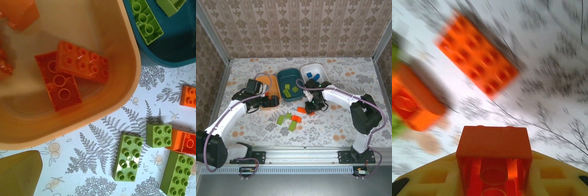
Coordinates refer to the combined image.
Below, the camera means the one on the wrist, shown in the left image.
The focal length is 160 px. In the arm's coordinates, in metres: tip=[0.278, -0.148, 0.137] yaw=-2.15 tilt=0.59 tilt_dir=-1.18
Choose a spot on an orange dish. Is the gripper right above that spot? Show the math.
Orange dish: at (124, 87)
Spot straight below the gripper: (87, 126)
Offset right in the image ~ 0.031 m
Offset up in the image ~ 0.046 m
Image right, in the arm's axes = (cos(yaw), sin(yaw)) = (cos(-2.15), sin(-2.15)) = (-0.547, -0.837)
Image up, in the arm's axes = (-sin(yaw), cos(yaw)) = (0.837, -0.547)
Move = offset right * image right + offset up * image up = 0.031 * (-0.547, -0.837) + 0.046 * (0.837, -0.547) = (0.022, -0.051) m
New position = tip + move = (0.278, -0.148) + (0.022, -0.051) = (0.300, -0.199) m
Distance to move = sqrt(0.022**2 + (-0.051)**2) = 0.056 m
Lined up (within 0.02 m)? 0.056 >= 0.02, so no
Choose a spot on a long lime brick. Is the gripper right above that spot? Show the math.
Long lime brick: at (128, 157)
Spot straight below the gripper: (87, 126)
Offset right in the image ~ 0.055 m
Offset up in the image ~ -0.045 m
Image right, in the arm's axes = (cos(yaw), sin(yaw)) = (cos(-2.15), sin(-2.15)) = (-0.547, -0.837)
Image up, in the arm's axes = (-sin(yaw), cos(yaw)) = (0.837, -0.547)
Move = offset right * image right + offset up * image up = 0.055 * (-0.547, -0.837) + (-0.045) * (0.837, -0.547) = (-0.068, -0.021) m
New position = tip + move = (0.278, -0.148) + (-0.068, -0.021) = (0.210, -0.169) m
Distance to move = sqrt((-0.068)**2 + (-0.021)**2) = 0.071 m
Lined up (within 0.02 m)? 0.071 >= 0.02, so no
